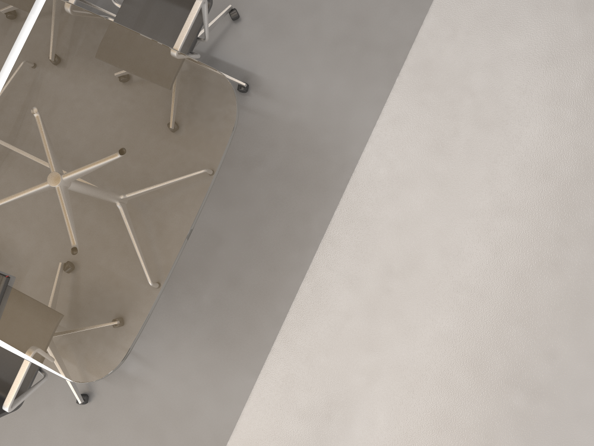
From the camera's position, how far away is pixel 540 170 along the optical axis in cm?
252

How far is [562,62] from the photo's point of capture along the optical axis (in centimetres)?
255

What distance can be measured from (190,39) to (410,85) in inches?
43.1

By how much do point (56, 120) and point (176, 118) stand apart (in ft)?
1.67

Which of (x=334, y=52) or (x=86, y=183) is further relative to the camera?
(x=334, y=52)

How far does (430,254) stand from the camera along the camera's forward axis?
255cm

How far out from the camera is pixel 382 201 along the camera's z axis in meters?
2.61

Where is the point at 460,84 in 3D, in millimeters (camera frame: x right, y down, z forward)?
(815, -691, 2616)

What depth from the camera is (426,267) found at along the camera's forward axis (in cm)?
255

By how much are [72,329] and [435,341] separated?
160 centimetres

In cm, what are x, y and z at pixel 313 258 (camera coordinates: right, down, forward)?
(8, 18, 264)

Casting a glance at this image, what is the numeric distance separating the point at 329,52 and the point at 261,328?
1.46 metres

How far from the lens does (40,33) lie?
218 cm

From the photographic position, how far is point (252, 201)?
2.71 meters

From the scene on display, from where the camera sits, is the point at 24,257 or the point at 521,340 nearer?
the point at 24,257

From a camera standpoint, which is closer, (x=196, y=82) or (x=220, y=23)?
(x=196, y=82)

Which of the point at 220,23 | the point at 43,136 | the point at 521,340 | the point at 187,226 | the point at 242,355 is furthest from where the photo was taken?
the point at 220,23

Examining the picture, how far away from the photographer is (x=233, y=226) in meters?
2.71

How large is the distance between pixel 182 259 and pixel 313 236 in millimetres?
699

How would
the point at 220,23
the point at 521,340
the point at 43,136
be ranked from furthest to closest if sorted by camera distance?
the point at 220,23 > the point at 521,340 > the point at 43,136

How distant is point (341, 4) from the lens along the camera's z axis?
2.75 m

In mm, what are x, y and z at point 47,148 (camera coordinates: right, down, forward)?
(-1001, -297, 2120)

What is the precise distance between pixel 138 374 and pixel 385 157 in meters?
1.67
